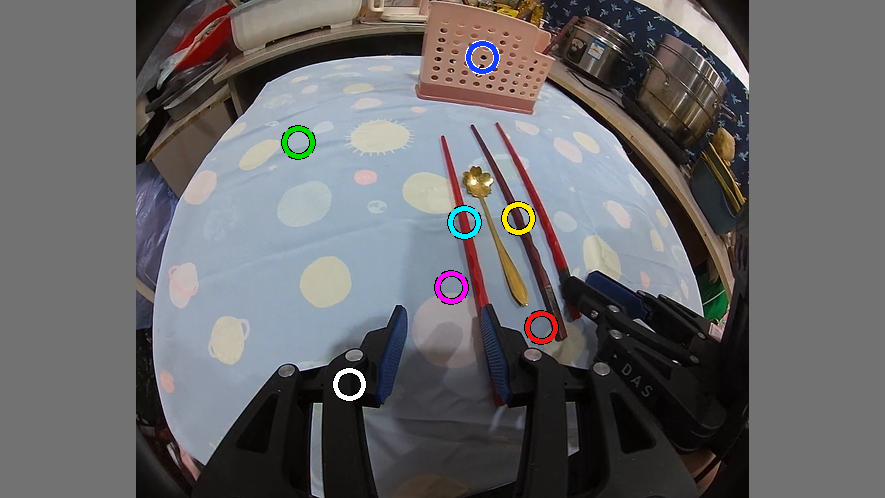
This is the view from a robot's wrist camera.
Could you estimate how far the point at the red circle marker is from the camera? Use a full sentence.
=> In this image, the depth of the point at the red circle marker is roughly 5.7 in.
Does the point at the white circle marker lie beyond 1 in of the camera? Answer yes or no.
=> Yes
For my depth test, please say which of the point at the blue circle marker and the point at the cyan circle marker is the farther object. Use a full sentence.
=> Of the point at the blue circle marker and the point at the cyan circle marker, the more distant from the viewpoint is the point at the blue circle marker.
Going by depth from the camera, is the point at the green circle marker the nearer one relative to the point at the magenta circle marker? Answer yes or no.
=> No
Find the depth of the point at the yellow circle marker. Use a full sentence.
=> From the lens, the point at the yellow circle marker is about 7.4 in away.
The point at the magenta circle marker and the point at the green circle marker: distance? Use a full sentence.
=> The segment joining the point at the magenta circle marker and the point at the green circle marker has a length of 8.6 in.
